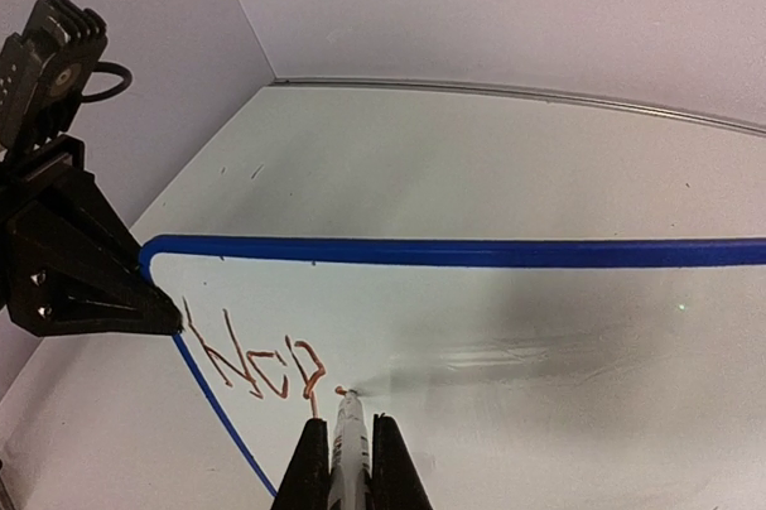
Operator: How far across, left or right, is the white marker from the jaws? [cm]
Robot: left by 0.4
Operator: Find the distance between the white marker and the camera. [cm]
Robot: 8.1
